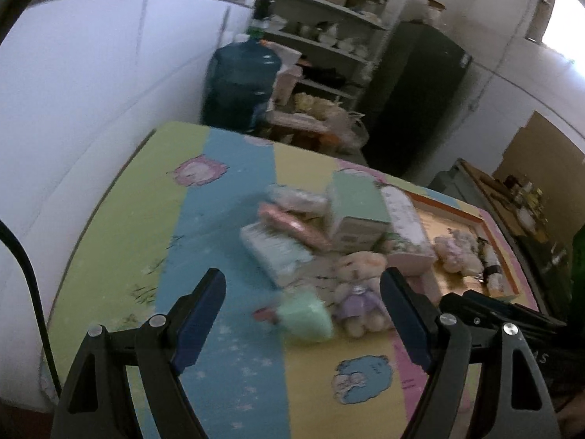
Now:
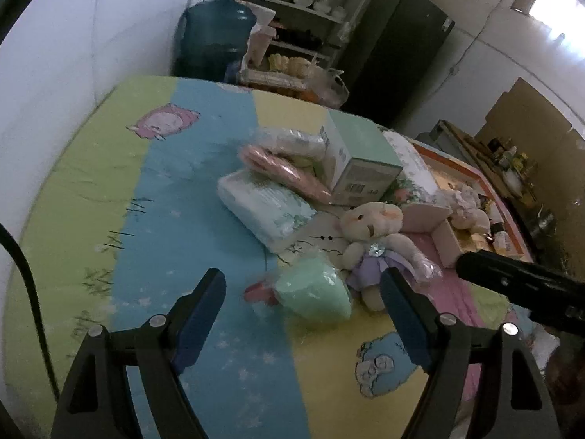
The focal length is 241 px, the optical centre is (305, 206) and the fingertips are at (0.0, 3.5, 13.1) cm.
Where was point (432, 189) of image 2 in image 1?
[418, 240]
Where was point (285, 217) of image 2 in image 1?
[290, 260]
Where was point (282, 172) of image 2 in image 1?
[288, 227]
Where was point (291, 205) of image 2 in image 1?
[295, 251]
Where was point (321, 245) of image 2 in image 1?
[316, 283]
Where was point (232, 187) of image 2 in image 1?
[250, 235]
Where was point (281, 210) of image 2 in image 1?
[286, 254]
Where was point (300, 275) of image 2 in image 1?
[296, 303]
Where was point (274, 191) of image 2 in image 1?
[282, 240]
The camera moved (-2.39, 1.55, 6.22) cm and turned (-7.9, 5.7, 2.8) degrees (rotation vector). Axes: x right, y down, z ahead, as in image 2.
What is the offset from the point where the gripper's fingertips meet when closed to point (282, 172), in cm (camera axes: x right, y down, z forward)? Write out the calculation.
Match in image 1: (288, 227)
Lens distortion: small
With the camera's turn undone = (288, 227) rotated by (7.9, -5.7, -2.8) degrees = (264, 195)
Shift in y = 195 - 172 = 23 px
Pixels from centre = 195 - 206 = -11 px
Depth = (focal length * move down - pixels from centre * move ahead) / shift = (241 * 1.55 - (-11) * 6.22) / 23 = (373.55 - (-68.42)) / 23 = 441.97 / 23 = 19.2 cm
Right of the camera = (x - centre x) * depth / focal length = (282 - 305) * 19.2 / 241 = -1.8 cm
Down from the camera = (y - centre y) * depth / focal length = (172 - 206) * 19.2 / 241 = -2.7 cm
Offset = (right, down, depth) - fingertips = (-1.8, -2.7, 19.2) - (0.0, 3.5, 13.1) = (-1.8, -6.2, 6.1) cm
Would closing now pinch that exact spot? no
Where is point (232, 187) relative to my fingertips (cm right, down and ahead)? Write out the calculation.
Match in image 1: (250, 235)
Lens distortion: too large to triangulate
Estimated depth ~ 19.0 cm
Right of the camera ~ -6.0 cm
Down from the camera ~ -1.6 cm
Offset = (right, down, depth) - fingertips = (-6.0, -1.6, 19.0) - (0.0, 3.5, 13.1) = (-6.0, -5.1, 5.9) cm
Would closing now pinch that exact spot? no
